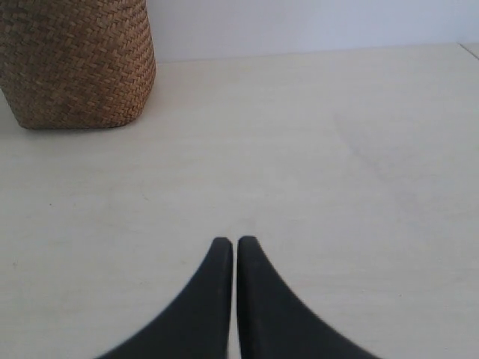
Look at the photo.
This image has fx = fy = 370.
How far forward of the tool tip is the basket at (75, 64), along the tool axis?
33.0 cm.
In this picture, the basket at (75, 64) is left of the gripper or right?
Left.
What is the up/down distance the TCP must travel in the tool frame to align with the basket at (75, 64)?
Up 3.1 cm.
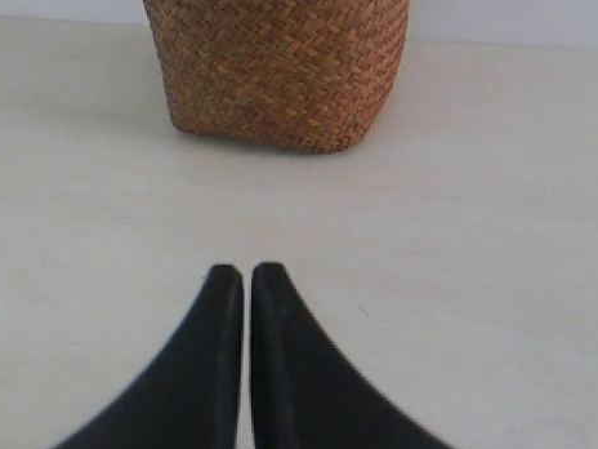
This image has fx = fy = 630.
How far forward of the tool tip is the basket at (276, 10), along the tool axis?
30.7 cm.
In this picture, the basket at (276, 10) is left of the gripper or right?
Right.
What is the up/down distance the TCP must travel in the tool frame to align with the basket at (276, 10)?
Up 0.7 cm.
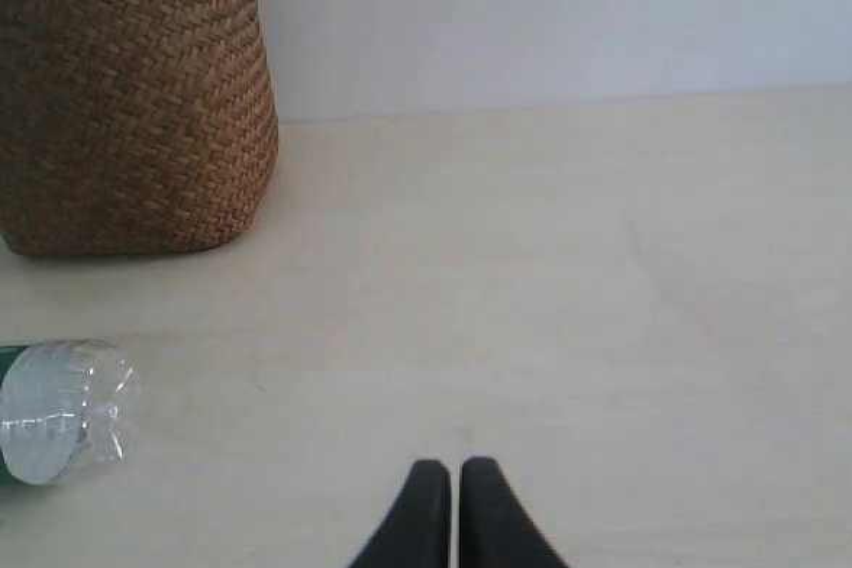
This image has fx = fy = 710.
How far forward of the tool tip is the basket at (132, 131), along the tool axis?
32.8 cm.
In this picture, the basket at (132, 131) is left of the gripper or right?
Left.
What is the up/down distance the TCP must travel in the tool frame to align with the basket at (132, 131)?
Up 2.8 cm.
